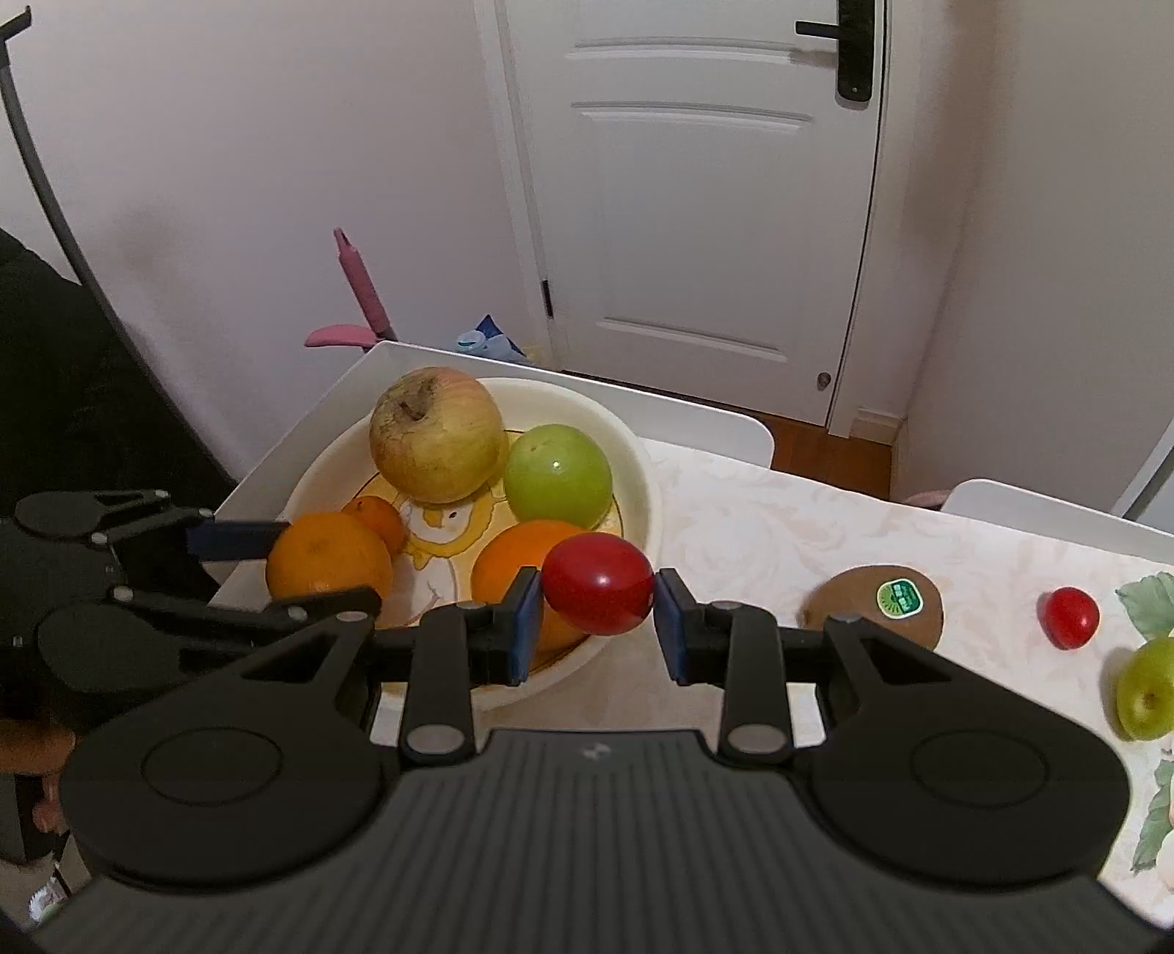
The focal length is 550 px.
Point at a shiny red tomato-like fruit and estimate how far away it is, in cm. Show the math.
Pixel: (599, 584)
Endpoints: (598, 532), (598, 635)
Span in the image = 635 − 532 = 103 px
Real span ≈ 2.6 cm
Depth = focal length × real span ÷ span in the image = 550 × 2.6 ÷ 103 = 13.9 cm
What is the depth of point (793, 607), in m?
0.227
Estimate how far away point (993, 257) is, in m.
0.590
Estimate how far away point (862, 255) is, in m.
0.901
